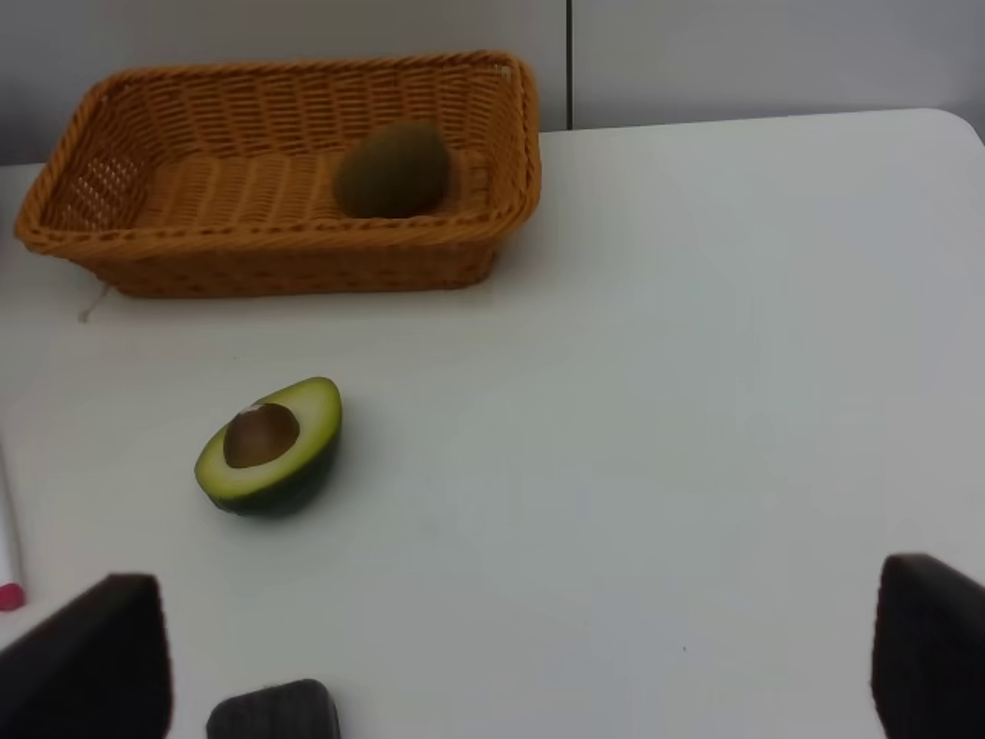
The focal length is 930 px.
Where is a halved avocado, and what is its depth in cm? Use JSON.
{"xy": [270, 444], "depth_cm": 43.8}
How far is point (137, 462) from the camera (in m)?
0.483
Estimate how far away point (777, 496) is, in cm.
44.8
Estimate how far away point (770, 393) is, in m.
0.492
